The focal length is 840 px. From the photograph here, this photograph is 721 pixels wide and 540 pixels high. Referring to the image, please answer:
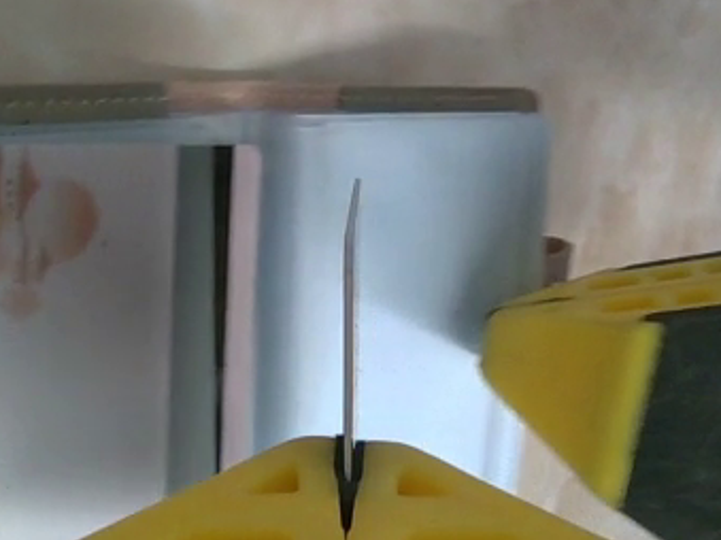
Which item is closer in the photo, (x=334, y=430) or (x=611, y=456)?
(x=611, y=456)

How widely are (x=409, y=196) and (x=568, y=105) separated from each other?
11.5 cm

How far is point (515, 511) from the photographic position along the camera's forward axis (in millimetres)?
76

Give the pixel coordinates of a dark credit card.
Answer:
[351,281]

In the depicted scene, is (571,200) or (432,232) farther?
(571,200)

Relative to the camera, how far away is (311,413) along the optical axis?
17.8 centimetres

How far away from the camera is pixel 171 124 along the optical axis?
0.147 meters

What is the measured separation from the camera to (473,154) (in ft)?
0.589

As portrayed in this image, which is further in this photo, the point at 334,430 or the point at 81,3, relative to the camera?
the point at 334,430

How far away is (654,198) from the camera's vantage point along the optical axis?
334 millimetres

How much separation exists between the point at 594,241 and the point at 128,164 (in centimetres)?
20.0

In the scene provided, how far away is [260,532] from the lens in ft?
0.240

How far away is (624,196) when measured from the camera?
0.312 m

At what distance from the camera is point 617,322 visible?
5.90 inches

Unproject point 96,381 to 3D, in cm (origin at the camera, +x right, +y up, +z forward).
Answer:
(-4.5, -1.9, 14.5)

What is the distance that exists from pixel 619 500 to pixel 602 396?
19 mm

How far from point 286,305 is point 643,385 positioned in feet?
0.221

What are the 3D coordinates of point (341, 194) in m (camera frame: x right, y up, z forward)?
(-0.004, 0.015, 0.167)
